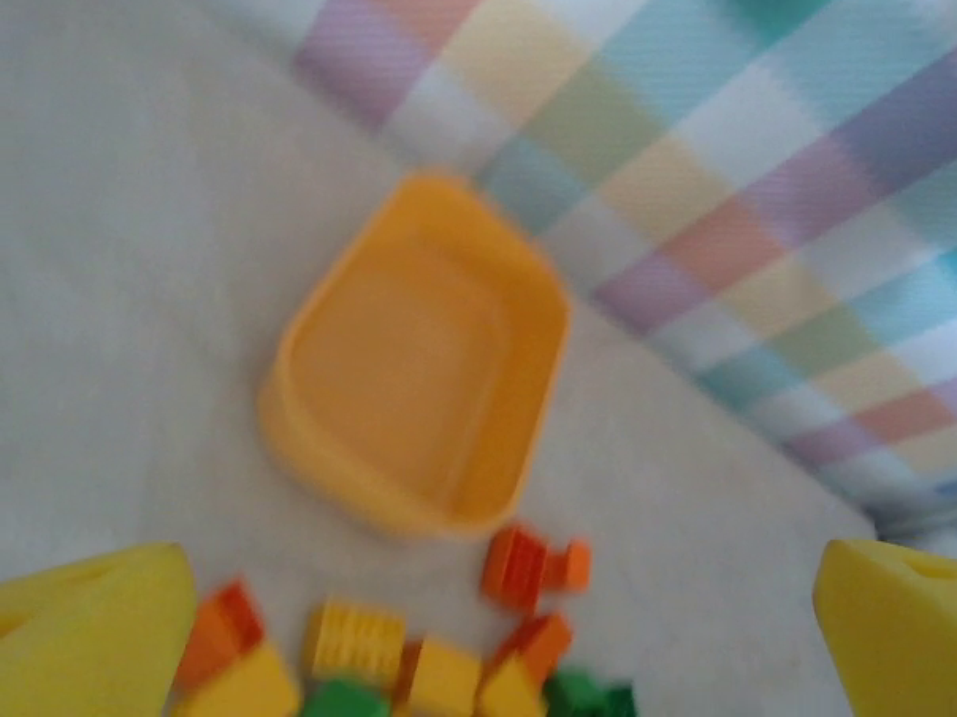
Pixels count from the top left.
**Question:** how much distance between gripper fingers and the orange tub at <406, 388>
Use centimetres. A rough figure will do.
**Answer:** The gap is 33 centimetres.

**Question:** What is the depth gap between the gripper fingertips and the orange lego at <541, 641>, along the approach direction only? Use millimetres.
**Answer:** Roughly 183 millimetres ahead of the tips.

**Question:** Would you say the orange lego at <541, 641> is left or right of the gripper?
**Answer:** The answer is right.

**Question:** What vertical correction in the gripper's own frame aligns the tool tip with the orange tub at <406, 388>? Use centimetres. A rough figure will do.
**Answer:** The up/down offset of the orange tub at <406, 388> from the tool axis, in the tool frame, is 14 centimetres down.

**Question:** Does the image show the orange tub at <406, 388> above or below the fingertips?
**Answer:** The orange tub at <406, 388> appears above the fingertips in the image.

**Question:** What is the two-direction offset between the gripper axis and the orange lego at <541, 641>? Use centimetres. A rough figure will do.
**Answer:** Shift 3 centimetres to the right and 25 centimetres down.

